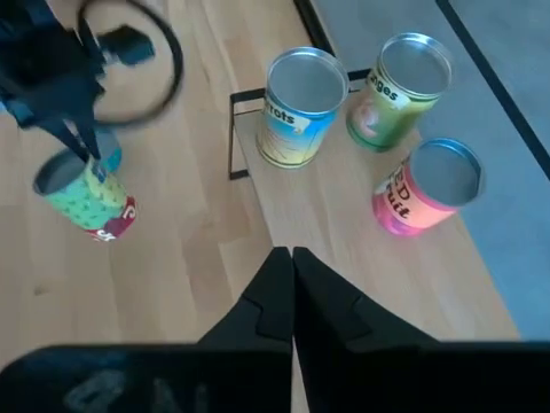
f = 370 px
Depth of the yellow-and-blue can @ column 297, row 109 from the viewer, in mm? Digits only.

296

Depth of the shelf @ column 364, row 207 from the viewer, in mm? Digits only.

374

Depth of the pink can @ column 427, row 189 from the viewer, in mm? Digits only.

296

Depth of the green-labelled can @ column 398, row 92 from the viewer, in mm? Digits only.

317

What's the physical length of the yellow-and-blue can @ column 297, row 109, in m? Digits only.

0.113

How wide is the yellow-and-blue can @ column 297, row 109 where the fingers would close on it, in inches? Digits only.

2.5

